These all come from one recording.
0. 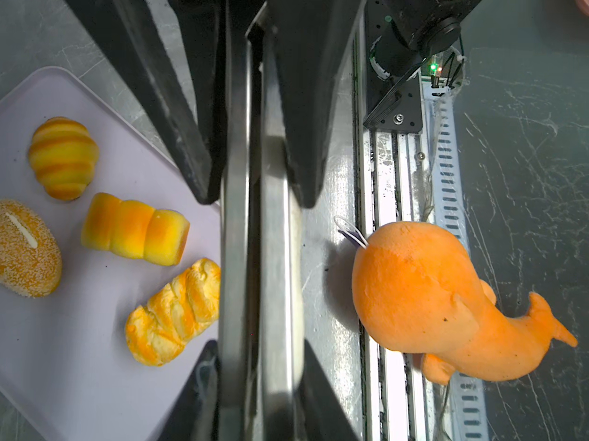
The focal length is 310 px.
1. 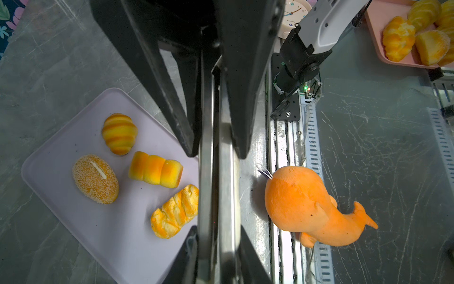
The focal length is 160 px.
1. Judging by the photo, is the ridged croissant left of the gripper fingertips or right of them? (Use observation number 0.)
left
